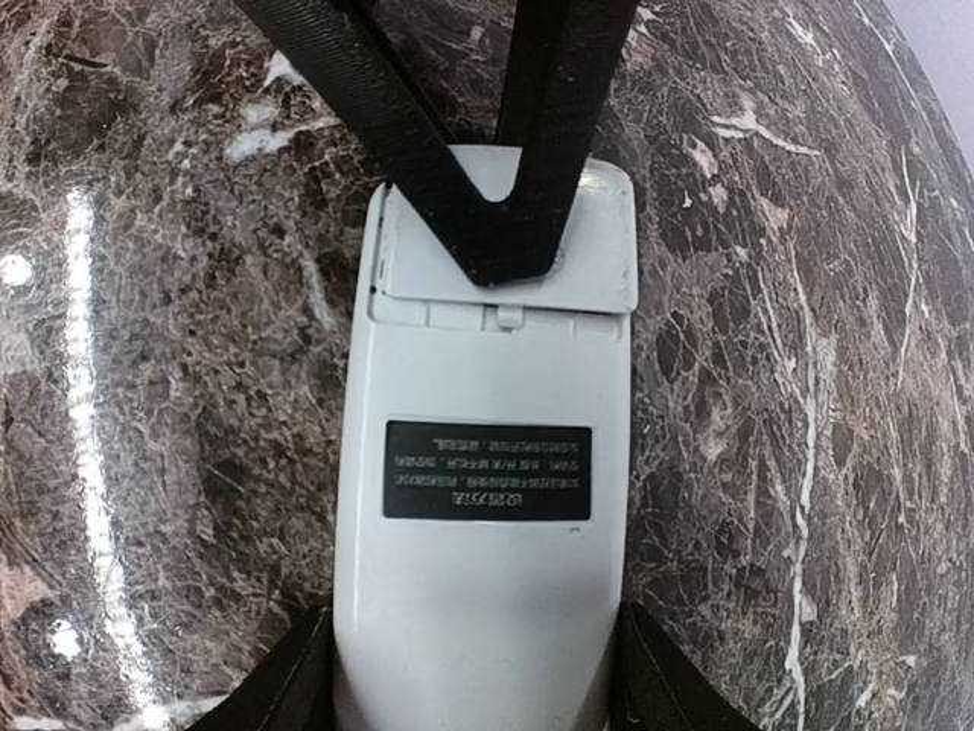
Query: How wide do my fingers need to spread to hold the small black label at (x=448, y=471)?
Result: Close to 16 millimetres.
